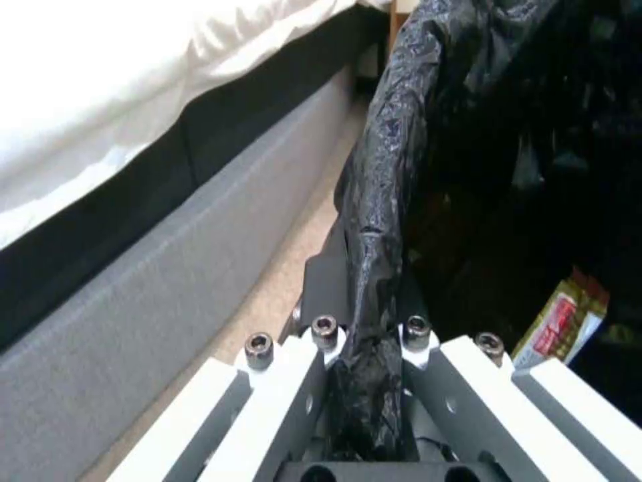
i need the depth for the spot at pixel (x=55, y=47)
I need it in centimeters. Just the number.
26.4
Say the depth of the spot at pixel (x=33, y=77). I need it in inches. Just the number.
10.0
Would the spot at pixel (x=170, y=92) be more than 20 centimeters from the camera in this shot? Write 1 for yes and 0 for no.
1
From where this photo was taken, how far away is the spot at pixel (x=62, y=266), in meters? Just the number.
0.352
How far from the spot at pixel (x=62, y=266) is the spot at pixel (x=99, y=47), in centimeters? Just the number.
18.1
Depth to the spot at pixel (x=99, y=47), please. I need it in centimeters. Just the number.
29.2
